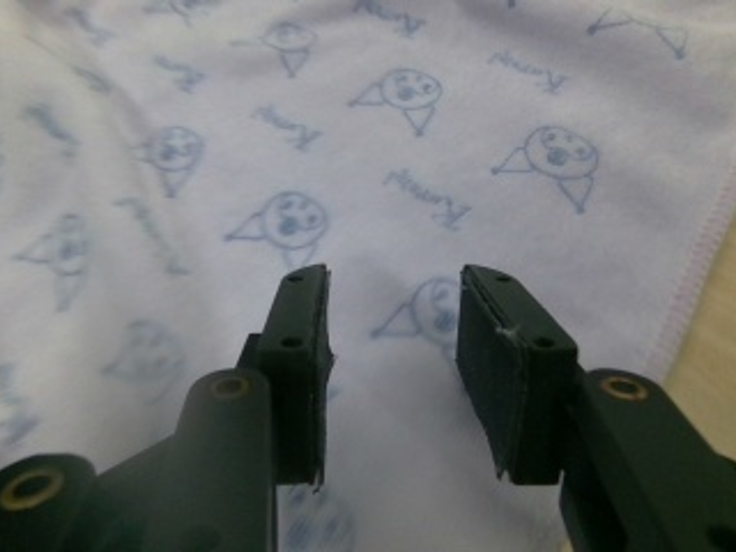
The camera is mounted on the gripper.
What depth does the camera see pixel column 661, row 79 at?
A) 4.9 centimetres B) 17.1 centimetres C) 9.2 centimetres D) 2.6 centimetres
B

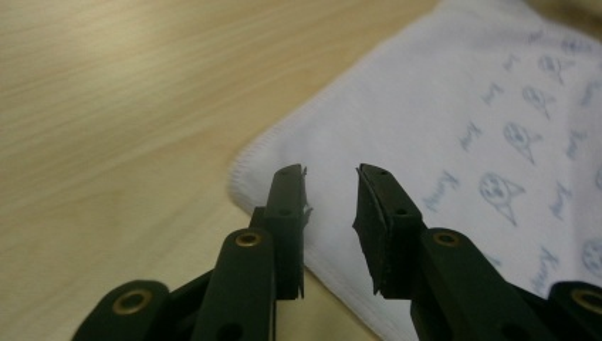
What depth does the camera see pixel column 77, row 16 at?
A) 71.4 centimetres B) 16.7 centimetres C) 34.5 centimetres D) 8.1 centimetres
B

